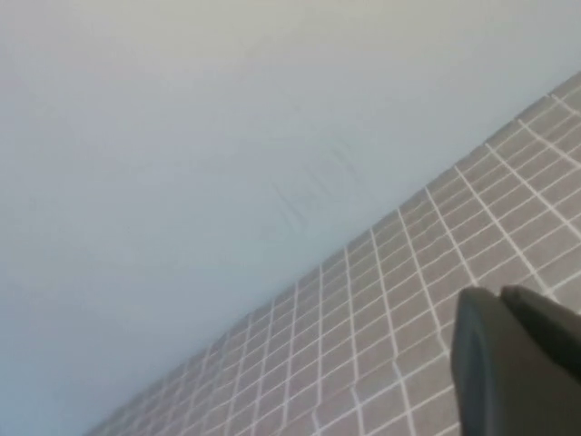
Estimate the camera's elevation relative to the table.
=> It's 295 millimeters up.
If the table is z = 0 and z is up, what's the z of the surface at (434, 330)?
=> Its height is 0 millimeters.
